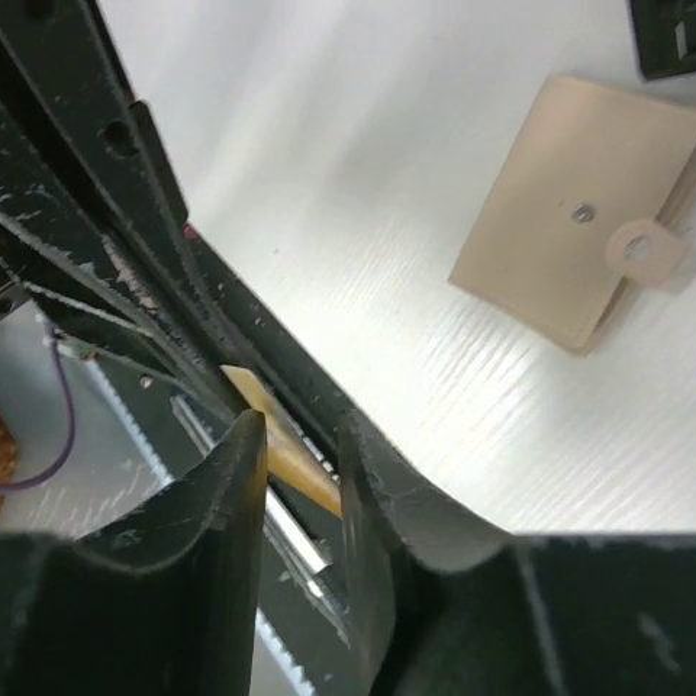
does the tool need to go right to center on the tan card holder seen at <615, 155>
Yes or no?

yes

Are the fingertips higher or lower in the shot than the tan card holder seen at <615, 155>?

lower

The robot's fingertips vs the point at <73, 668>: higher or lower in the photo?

higher

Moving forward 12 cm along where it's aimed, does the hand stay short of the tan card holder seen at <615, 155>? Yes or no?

yes

